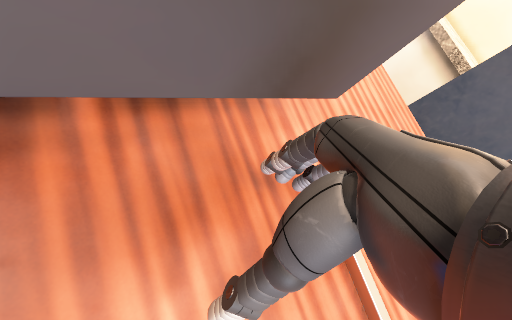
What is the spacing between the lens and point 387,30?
15.6 cm

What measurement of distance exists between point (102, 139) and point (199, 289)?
11.6 cm

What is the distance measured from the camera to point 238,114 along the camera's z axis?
24.4 centimetres

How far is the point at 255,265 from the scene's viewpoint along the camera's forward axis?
99mm

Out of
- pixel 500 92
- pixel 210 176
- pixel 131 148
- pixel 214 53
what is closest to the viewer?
pixel 214 53

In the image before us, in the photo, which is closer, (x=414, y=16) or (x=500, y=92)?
(x=414, y=16)

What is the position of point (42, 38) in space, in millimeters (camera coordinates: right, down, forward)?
(-67, -38, 79)

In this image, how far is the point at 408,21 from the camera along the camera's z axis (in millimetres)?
156

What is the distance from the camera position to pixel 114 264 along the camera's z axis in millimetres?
141

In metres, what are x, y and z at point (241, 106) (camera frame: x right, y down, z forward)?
(-0.015, -0.054, 0.251)

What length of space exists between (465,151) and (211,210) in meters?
0.156

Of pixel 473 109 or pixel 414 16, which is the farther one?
pixel 473 109

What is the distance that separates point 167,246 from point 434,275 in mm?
148

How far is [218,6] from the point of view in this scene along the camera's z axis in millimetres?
93

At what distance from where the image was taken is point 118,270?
14.1cm

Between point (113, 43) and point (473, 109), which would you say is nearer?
point (113, 43)

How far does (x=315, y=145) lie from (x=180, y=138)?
0.409 feet

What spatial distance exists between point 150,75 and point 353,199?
9.9cm

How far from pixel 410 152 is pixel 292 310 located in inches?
6.71

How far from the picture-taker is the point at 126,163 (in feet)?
0.549

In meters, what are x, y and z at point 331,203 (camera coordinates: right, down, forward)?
(0.022, 0.013, 0.074)

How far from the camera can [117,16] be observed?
0.267 ft

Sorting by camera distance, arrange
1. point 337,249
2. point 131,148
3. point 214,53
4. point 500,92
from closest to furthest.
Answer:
point 337,249, point 214,53, point 131,148, point 500,92
